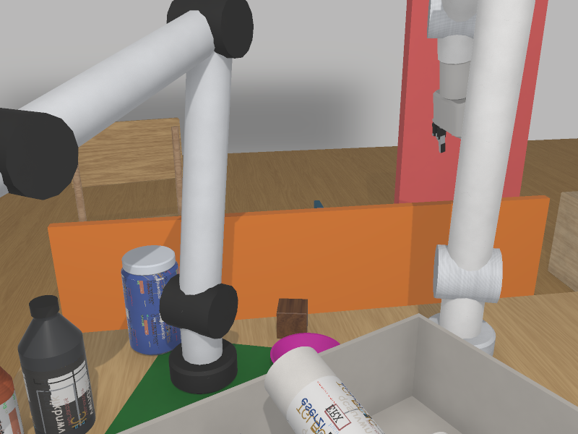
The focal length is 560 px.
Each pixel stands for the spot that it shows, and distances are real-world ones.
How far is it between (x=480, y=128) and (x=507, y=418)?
12.72 inches

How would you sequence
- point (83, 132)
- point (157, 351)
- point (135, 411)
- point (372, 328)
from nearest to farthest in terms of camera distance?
1. point (83, 132)
2. point (135, 411)
3. point (157, 351)
4. point (372, 328)

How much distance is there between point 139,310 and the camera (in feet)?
2.575

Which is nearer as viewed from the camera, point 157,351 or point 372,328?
point 157,351

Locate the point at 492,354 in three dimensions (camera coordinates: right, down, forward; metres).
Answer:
(0.290, 0.196, 0.799)

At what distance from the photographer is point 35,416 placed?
2.115 feet

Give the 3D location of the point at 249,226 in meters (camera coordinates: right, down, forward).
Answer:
(-0.074, 0.017, 1.056)

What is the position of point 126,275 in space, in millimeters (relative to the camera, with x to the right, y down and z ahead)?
(-226, 82, 777)

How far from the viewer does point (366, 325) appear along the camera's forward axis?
2.921 feet

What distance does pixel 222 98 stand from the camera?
2.170 feet

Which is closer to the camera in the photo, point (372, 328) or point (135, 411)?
point (135, 411)

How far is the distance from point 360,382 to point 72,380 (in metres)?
0.332

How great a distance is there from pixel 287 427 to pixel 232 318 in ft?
0.581

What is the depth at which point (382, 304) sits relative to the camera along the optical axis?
1.161m

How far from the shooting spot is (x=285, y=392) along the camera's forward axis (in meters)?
0.496

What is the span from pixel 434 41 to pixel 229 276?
94.6 centimetres

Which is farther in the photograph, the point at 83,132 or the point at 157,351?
the point at 157,351

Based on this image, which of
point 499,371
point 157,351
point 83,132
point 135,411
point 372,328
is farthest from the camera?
point 372,328

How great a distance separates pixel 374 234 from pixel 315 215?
128mm

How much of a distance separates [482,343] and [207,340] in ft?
1.240

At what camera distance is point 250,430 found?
1.909 feet

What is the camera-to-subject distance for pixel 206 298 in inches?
27.39

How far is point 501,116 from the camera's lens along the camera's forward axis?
0.642 metres
